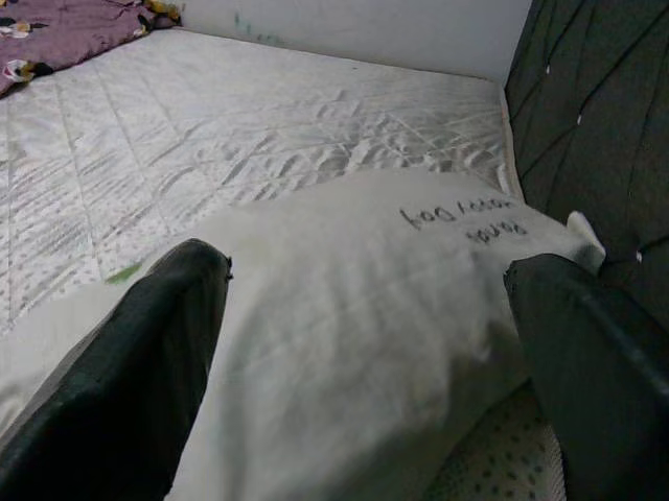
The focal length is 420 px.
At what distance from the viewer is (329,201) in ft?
1.390

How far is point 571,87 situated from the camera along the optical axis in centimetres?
63.5

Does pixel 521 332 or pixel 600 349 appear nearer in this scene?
pixel 600 349

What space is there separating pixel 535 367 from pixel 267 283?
24.6 centimetres

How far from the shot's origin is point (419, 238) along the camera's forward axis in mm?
378

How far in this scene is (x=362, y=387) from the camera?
0.919 ft

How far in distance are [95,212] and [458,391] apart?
0.588m

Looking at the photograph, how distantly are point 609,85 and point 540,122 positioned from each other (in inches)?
10.44

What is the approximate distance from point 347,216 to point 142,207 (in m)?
0.418

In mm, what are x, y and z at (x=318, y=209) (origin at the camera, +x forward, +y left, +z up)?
(409, 16, 37)

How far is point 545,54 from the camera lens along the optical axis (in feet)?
2.736

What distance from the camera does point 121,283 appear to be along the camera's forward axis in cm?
35.1

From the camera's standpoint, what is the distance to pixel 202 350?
0.280 feet

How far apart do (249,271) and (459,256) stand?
0.180 metres

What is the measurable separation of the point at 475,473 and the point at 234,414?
0.256 m

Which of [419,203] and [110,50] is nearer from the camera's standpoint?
[419,203]

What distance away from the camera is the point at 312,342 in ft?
0.952

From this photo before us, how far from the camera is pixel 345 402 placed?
0.272m

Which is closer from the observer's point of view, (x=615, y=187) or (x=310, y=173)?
(x=615, y=187)

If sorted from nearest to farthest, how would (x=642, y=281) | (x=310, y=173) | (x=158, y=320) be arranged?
(x=158, y=320)
(x=642, y=281)
(x=310, y=173)

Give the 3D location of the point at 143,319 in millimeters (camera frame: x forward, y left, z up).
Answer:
(65, 29, -11)

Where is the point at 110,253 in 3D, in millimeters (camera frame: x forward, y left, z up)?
(587, 308, -7)

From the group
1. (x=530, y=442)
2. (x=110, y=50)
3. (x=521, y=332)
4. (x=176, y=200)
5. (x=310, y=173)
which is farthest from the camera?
(x=110, y=50)
